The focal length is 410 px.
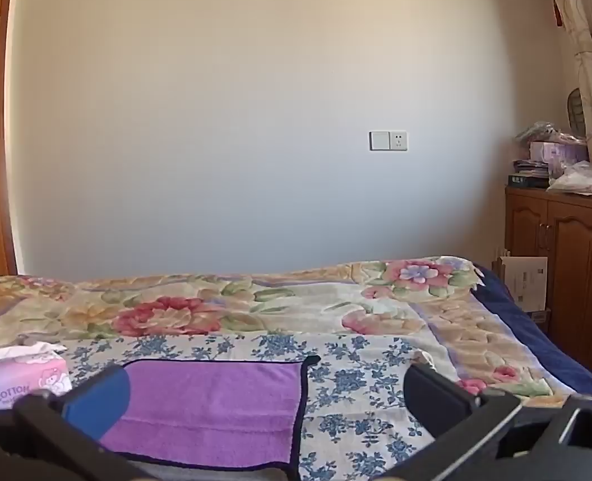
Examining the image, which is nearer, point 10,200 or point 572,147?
point 572,147

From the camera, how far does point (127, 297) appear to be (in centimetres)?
103.0

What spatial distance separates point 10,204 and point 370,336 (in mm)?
2093

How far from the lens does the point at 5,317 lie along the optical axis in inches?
31.98

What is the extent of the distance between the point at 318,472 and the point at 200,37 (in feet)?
6.187

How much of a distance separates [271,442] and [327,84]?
1673mm

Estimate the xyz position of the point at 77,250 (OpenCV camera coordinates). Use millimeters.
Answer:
(-1125, 37, 1934)

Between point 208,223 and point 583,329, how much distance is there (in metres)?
1.649

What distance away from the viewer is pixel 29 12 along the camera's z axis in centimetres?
170.9

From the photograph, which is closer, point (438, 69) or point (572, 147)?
point (572, 147)

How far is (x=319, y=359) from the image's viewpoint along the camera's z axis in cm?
62.5

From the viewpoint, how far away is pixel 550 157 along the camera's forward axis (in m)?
1.518

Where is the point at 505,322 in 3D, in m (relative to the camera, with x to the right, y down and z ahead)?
(0.438, 0.163, 0.774)

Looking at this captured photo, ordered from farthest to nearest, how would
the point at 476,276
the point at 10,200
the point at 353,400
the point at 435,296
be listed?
the point at 10,200
the point at 476,276
the point at 435,296
the point at 353,400

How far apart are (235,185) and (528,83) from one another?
1555 millimetres

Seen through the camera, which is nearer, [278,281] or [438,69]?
[278,281]

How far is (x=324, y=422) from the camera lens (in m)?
0.443

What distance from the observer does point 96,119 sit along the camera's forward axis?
181.8 cm

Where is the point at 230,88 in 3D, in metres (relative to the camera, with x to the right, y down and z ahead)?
(-0.289, -0.699, 1.796)

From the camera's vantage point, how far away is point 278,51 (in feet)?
5.793

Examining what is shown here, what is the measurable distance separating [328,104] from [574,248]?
47.19 inches

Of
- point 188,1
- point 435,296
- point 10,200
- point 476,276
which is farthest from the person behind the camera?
point 10,200

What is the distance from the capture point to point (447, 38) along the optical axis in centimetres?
173.8
